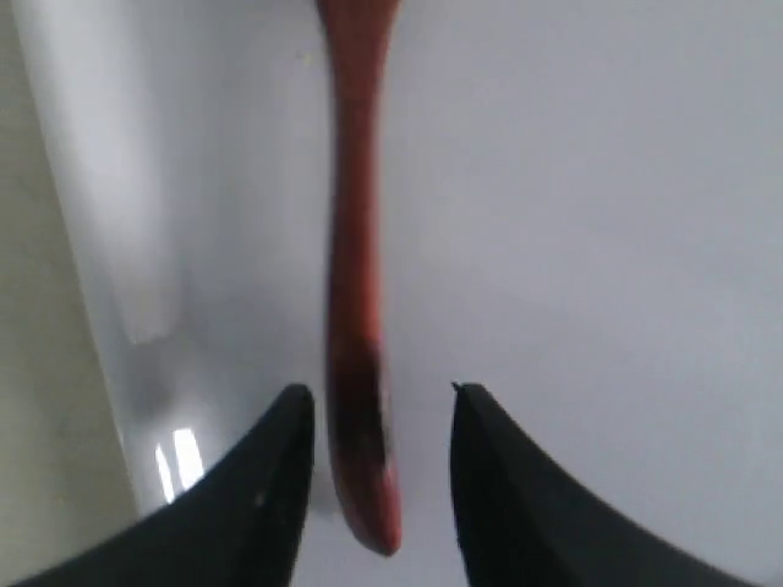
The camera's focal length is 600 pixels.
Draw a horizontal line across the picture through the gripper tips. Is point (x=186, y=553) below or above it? below
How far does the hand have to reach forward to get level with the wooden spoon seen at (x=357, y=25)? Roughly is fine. ~3 centimetres
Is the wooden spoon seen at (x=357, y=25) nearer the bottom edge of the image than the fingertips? no
